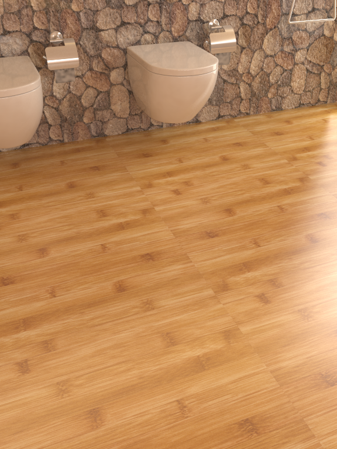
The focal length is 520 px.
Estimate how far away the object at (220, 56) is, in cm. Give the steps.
Endpoints: (209, 48), (230, 58)
Physical size ≈ 13.1 cm
Apparent size = sqrt((230 - 209)^2 + (58 - 48)^2) = 23 px
Distance = focal length * physical size / apparent size = 520 * 13.1 / 23 = 296.2 cm
